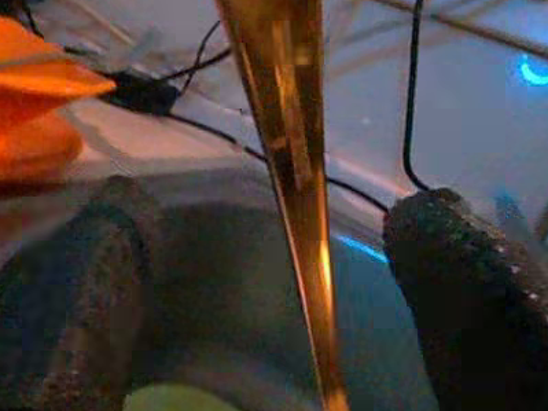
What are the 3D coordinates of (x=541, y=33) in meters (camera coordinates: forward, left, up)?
(0.466, -0.223, 0.144)

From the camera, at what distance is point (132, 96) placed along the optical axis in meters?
0.580

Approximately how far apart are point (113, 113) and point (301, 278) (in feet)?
1.569

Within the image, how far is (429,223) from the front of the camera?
0.093m

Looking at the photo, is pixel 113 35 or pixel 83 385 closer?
pixel 83 385

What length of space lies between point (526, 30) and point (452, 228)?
451 mm

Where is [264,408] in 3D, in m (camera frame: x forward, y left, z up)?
(0.469, 0.009, -0.168)

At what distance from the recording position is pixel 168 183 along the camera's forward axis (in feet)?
1.343

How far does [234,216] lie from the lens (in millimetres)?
440

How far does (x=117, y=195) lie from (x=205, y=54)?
52.4 centimetres

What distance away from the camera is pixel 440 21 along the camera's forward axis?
49.7 cm

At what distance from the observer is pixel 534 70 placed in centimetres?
47.6

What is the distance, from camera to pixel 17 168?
277mm

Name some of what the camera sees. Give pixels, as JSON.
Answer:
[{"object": "thin golden spoon", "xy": [276, 52]}]

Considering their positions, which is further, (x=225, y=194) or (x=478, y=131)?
(x=478, y=131)

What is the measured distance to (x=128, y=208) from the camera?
0.288 ft

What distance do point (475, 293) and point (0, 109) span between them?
252 millimetres

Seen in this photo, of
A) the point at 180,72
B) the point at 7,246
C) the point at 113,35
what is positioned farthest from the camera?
the point at 113,35
